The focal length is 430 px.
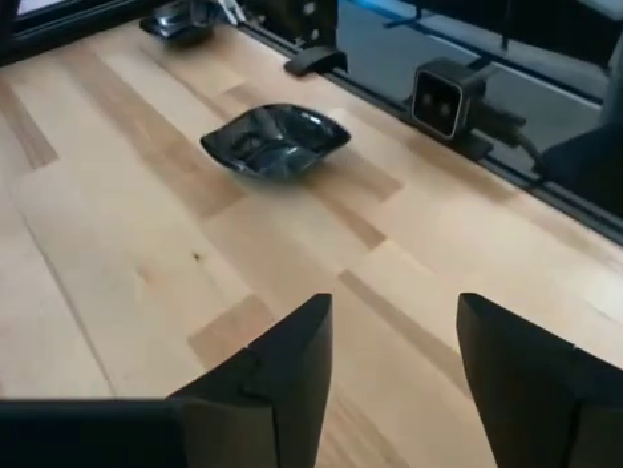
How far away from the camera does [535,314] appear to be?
0.732ft

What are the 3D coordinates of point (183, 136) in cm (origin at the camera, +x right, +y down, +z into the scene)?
(-10.6, -8.2, 37.5)

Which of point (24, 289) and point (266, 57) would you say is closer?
point (24, 289)

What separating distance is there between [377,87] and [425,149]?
0.096 m

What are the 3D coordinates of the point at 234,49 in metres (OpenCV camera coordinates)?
(-0.080, -0.195, 0.469)

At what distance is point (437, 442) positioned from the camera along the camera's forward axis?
0.190 m

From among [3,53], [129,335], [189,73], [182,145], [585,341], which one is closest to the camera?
[585,341]

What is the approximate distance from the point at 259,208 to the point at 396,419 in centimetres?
16.9

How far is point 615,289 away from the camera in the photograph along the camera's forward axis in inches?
8.85

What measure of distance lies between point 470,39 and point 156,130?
2.091 m

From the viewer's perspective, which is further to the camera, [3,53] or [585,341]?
[3,53]

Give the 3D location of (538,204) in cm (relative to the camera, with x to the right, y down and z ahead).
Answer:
(15.2, -2.0, 27.3)

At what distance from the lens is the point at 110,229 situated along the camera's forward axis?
313 mm

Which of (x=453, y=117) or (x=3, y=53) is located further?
(x=3, y=53)

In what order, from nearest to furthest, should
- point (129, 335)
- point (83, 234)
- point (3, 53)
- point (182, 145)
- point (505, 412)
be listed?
point (505, 412), point (129, 335), point (83, 234), point (182, 145), point (3, 53)

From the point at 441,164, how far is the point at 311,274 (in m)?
0.131

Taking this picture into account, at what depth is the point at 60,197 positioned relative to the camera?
34.4 cm

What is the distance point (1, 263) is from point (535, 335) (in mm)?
335

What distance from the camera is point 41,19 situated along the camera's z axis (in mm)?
528

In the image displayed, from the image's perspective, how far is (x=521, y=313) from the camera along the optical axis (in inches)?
8.86

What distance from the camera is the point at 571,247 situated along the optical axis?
0.247 m

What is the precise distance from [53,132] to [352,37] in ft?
6.730

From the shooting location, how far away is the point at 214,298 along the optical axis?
262 millimetres
